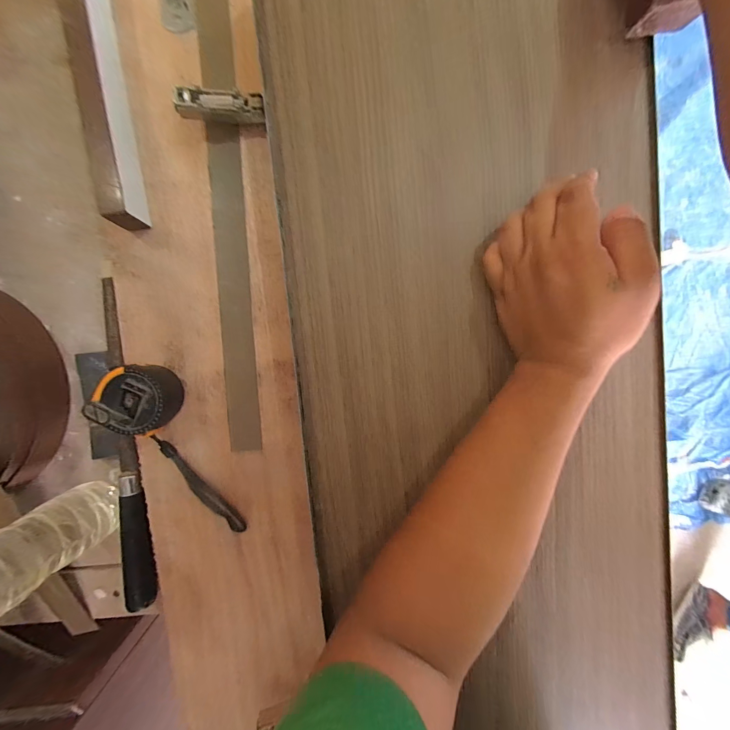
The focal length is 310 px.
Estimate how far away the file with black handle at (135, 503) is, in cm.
29.6
